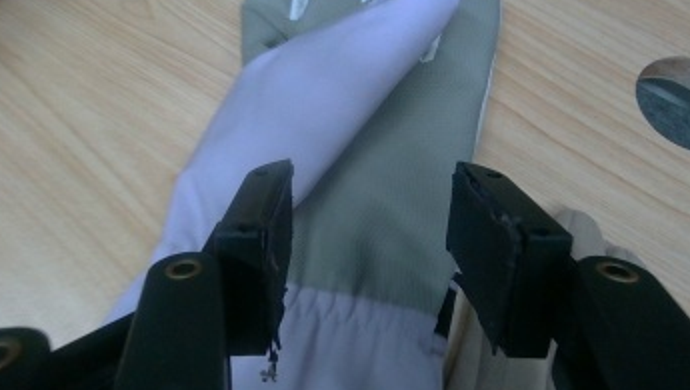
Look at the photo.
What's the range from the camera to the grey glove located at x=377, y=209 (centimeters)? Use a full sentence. The grey glove located at x=377, y=209 has a depth from the camera of 14.6 centimeters.
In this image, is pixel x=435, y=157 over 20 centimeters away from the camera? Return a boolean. false
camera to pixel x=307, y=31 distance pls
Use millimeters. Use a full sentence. From the lens, pixel x=307, y=31 is about 172 millimeters away.
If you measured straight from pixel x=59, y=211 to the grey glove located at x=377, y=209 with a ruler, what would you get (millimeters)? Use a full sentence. Taking depth into account, pixel x=59, y=211 and the grey glove located at x=377, y=209 are 129 millimeters apart.
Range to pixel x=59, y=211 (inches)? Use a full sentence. Measured from the camera, pixel x=59, y=211 is 6.7 inches away.
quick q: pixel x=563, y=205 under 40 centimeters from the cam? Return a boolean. true
